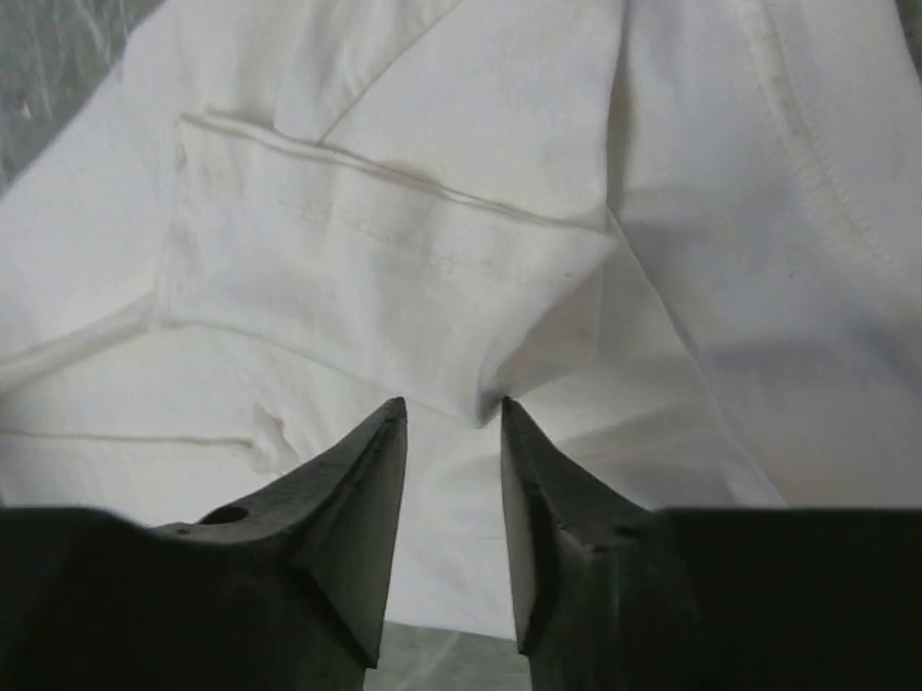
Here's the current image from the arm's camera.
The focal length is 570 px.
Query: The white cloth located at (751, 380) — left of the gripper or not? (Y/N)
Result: N
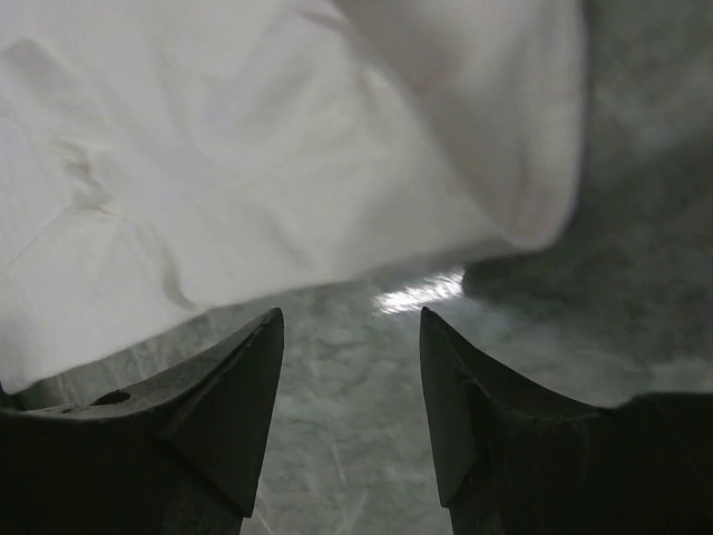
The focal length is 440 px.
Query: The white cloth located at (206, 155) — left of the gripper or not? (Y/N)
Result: Y
